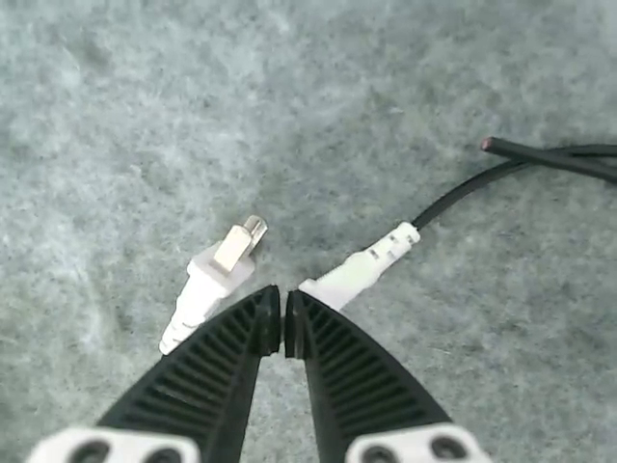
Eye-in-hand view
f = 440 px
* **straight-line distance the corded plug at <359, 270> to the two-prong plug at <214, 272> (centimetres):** 4.2
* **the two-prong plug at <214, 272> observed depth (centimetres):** 12.7
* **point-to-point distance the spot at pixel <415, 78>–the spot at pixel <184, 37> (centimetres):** 6.9
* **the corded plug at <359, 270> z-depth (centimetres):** 12.7
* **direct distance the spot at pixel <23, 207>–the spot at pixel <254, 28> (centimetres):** 9.4
